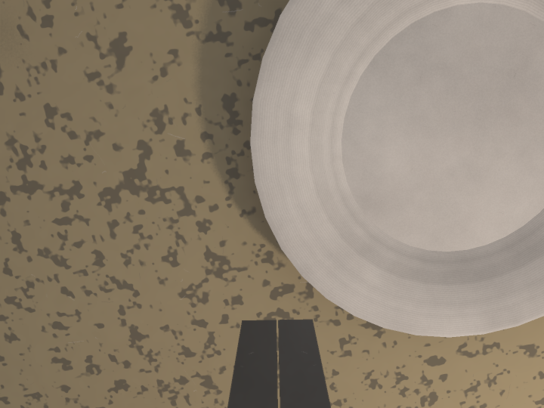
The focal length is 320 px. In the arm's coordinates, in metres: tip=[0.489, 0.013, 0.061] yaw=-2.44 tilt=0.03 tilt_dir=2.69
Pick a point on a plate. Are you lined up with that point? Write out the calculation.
Plate: at (408, 158)
Spot straight below the gripper: (274, 251)
Error right in the image ≈ 0.079 m
Error up in the image ≈ 0.058 m
Image right, in the arm's axes = (cos(yaw), sin(yaw)) = (cos(-2.44), sin(-2.44)) = (-0.764, -0.645)
Image up, in the arm's axes = (-sin(yaw), cos(yaw)) = (0.645, -0.764)
Move = error right × image right + error up × image up = 0.079 × (-0.764, -0.645) + 0.058 × (0.645, -0.764) = (-0.023, -0.095) m
New position = tip + move = (0.489, 0.013) + (-0.023, -0.095) = (0.466, -0.082) m
Distance to move = √((-0.023)² + (-0.095)²) = 0.098 m
Lined up (within 0.02 m)? 0.098 ≥ 0.02, so no
